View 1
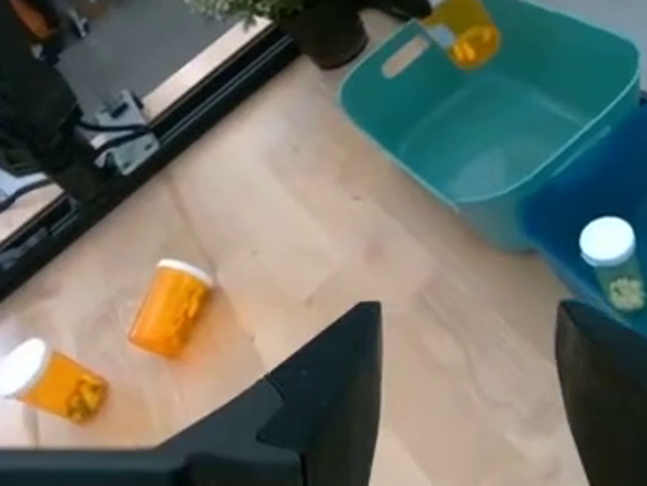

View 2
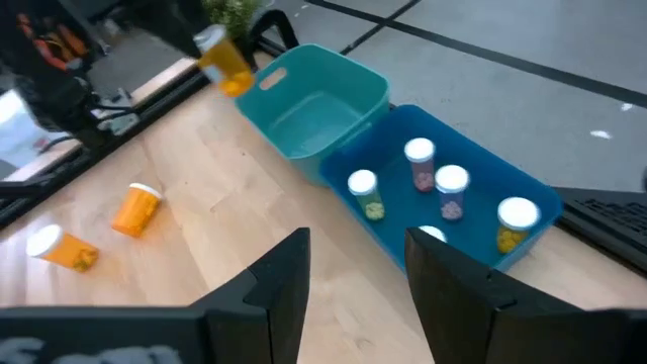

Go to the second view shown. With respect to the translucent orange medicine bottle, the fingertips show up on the right side of the frame.
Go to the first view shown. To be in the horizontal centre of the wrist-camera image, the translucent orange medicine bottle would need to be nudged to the left.
